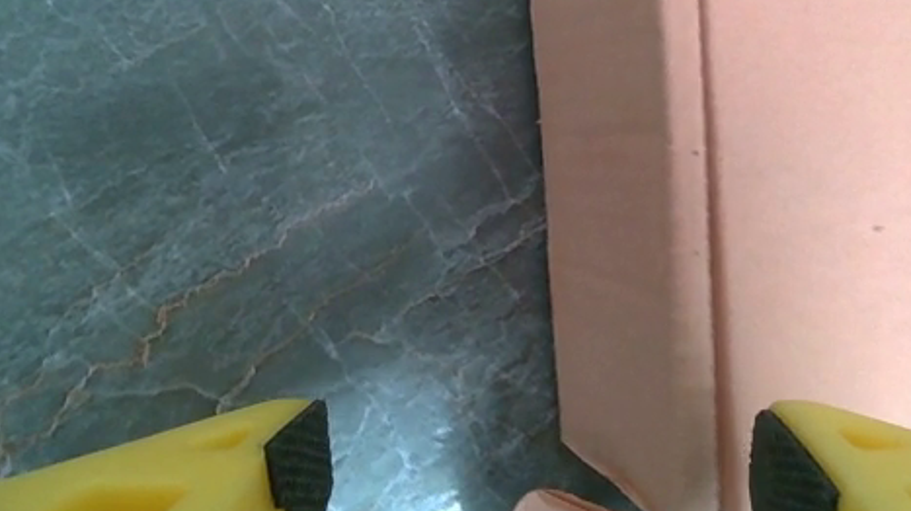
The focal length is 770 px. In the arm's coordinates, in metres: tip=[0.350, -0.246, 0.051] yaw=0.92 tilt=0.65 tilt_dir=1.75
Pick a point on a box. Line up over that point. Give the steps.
Box: pixel (851, 14)
Spot straight below the gripper: (441, 364)
Error right in the image: about 0.044 m
Error up in the image: about 0.053 m
Image right, in the arm's axes = (cos(yaw), sin(yaw)) = (cos(0.92), sin(0.92)) = (0.606, 0.796)
Image up, in the arm's axes = (-sin(yaw), cos(yaw)) = (-0.796, 0.606)
Move = error right * image right + error up * image up = 0.044 * (0.606, 0.796) + 0.053 * (-0.796, 0.606) = (-0.016, 0.067) m
Goal = tip + move = (0.350, -0.246) + (-0.016, 0.067) = (0.334, -0.179) m
Distance to move = sqrt((-0.016)^2 + 0.067^2) = 0.069 m
Lined up before the move (within 0.02 m)? 0.069 >= 0.02, so no
